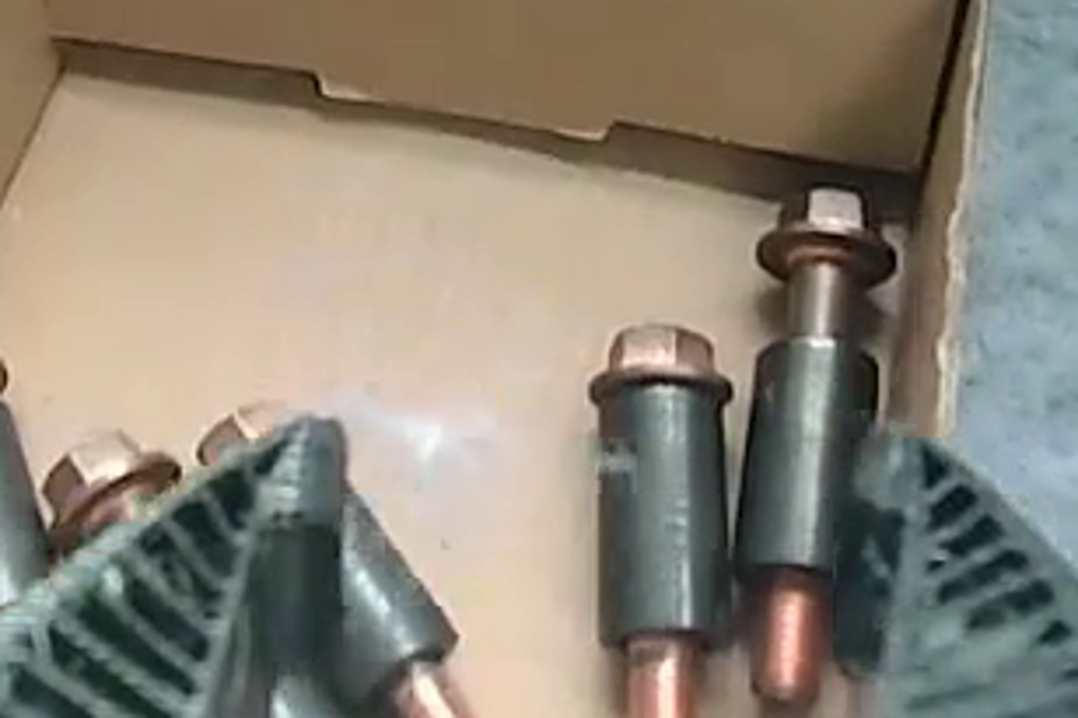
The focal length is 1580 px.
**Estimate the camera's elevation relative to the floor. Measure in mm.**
222 millimetres

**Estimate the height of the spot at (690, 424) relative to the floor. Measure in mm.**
18 millimetres

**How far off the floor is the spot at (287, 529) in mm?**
118 millimetres

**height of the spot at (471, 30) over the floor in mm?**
22 millimetres

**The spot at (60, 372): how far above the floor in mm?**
0 millimetres

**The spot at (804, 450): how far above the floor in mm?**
17 millimetres

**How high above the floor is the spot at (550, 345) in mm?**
0 millimetres

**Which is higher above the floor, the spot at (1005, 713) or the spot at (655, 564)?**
the spot at (1005, 713)

